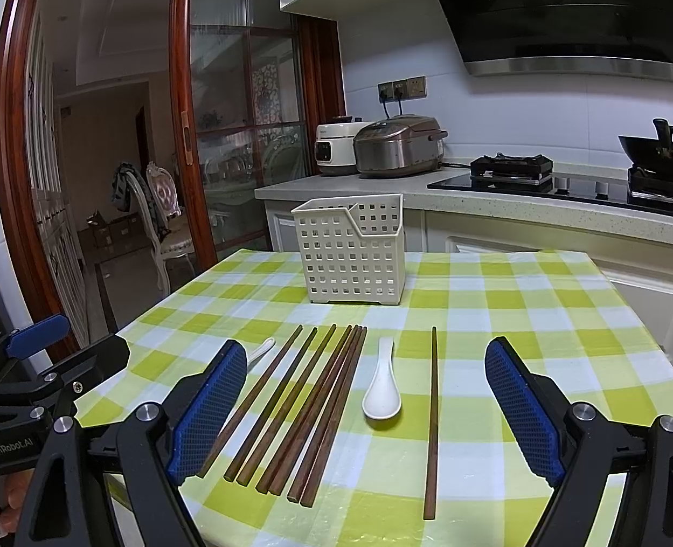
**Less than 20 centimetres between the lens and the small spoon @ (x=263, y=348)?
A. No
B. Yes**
A

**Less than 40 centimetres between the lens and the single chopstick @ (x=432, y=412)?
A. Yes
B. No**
A

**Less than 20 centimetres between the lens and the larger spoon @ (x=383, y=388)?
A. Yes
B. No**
B

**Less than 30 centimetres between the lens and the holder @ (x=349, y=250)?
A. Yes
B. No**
B

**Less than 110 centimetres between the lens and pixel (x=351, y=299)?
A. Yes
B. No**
A

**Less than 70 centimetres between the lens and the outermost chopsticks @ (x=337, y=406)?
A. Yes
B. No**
A

